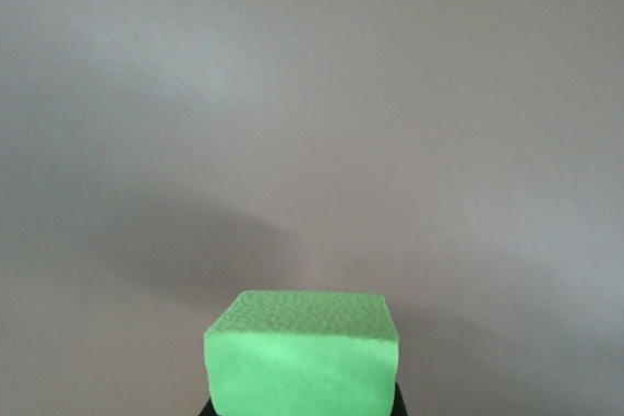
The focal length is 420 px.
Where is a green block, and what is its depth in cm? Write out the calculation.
Pixel: (302, 363)
Edges: (213, 402), (392, 402)
Size in pixels = 392 - 213 = 179 px
Actual size ≈ 5.5 cm
Depth = focal length × actual size / size in pixels = 420 × 5.5 / 179 = 12.9 cm
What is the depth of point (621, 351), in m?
0.299
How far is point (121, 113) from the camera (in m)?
0.285
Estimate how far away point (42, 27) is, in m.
0.278
